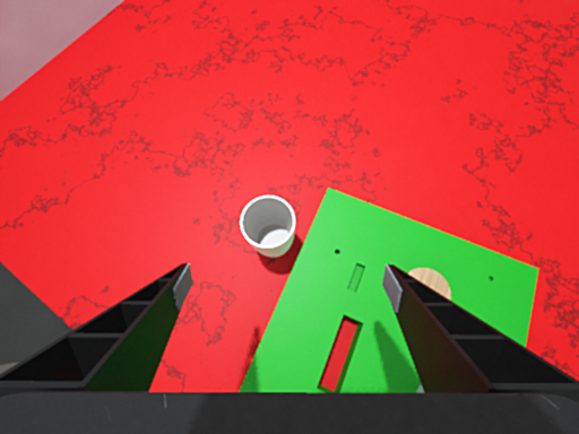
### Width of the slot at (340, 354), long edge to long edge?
about 2 cm

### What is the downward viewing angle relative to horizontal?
about 71°

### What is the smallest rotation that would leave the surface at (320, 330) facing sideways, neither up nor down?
about 90°

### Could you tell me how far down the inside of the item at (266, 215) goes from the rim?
about 6 cm

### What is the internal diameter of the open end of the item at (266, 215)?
about 4 cm

